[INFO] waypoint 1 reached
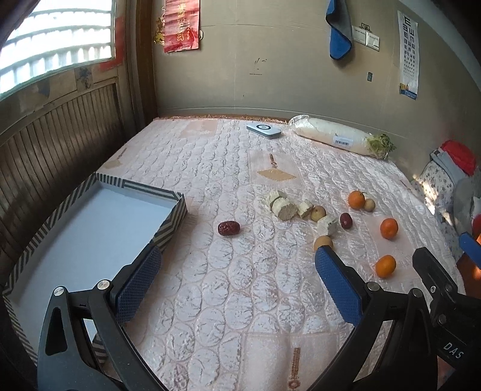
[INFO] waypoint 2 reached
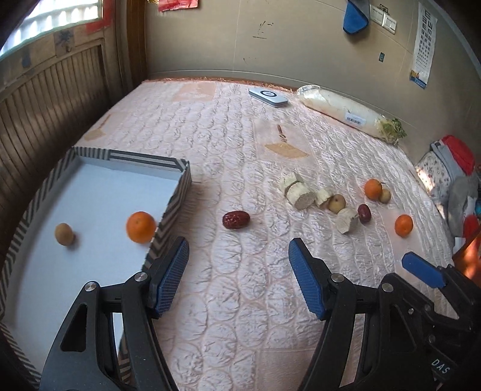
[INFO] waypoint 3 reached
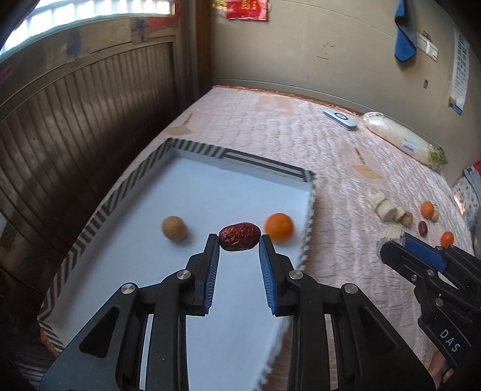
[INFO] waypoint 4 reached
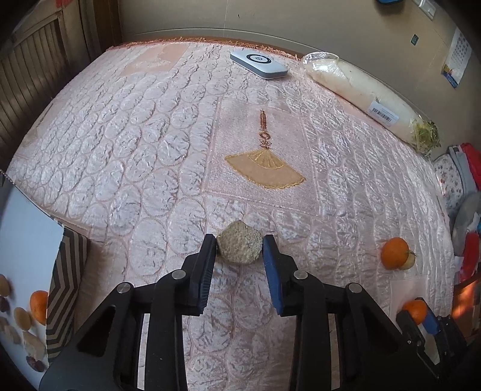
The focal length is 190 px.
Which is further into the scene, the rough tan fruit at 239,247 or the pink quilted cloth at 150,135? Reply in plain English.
Between the rough tan fruit at 239,247 and the pink quilted cloth at 150,135, the one lying at greater depth is the pink quilted cloth.
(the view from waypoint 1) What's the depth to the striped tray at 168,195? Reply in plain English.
In camera coordinates, the striped tray at 168,195 has a depth of 26 cm.
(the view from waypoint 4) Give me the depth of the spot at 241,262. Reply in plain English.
Relative to the camera, the spot at 241,262 sits at a depth of 11 cm.
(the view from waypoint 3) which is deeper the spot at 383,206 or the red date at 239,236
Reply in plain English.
Comparing the red date at 239,236 and the spot at 383,206, the more distant object is the spot at 383,206.
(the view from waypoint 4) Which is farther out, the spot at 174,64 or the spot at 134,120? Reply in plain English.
Between the spot at 174,64 and the spot at 134,120, the more distant from the lens is the spot at 174,64.
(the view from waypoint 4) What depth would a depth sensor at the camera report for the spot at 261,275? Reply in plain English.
Relative to the camera, the spot at 261,275 sits at a depth of 13 cm.
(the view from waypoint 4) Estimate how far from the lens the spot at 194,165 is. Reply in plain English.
Looking through the camera, the spot at 194,165 is about 16 cm away.
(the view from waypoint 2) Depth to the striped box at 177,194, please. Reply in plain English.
The striped box at 177,194 sits 18 cm from the camera.
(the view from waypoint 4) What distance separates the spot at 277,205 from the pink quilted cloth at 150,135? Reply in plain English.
As the crow flies, the spot at 277,205 to the pink quilted cloth at 150,135 is 14 cm.
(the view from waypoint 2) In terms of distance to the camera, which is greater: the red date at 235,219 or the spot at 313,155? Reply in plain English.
Of the red date at 235,219 and the spot at 313,155, the camera is farther from the spot at 313,155.
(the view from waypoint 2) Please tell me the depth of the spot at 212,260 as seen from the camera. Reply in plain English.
From where the picture was taken, the spot at 212,260 is about 17 cm away.
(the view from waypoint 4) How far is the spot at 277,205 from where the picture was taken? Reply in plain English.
As far as I can tell, the spot at 277,205 is 15 cm from the camera.
